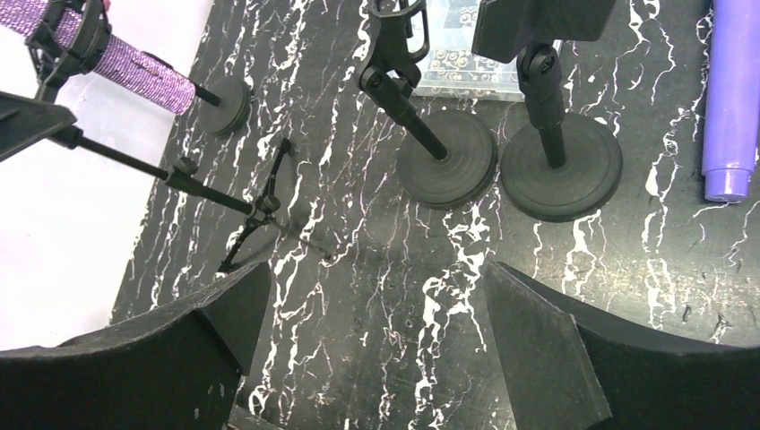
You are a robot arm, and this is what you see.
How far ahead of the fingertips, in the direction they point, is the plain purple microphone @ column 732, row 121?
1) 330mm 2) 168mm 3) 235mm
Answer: 2
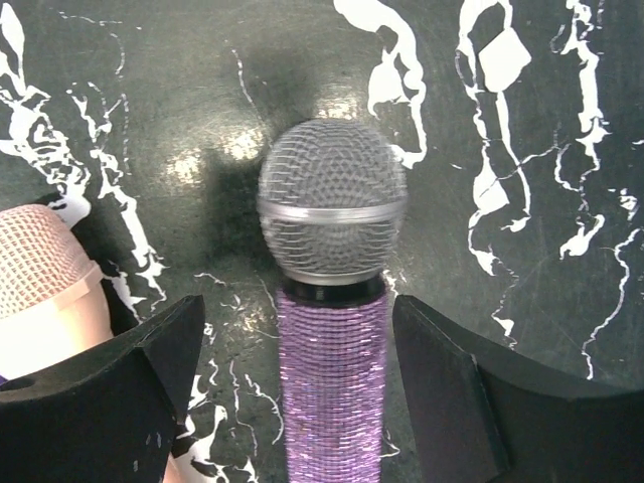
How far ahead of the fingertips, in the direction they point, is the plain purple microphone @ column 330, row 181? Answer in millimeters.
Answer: 17mm
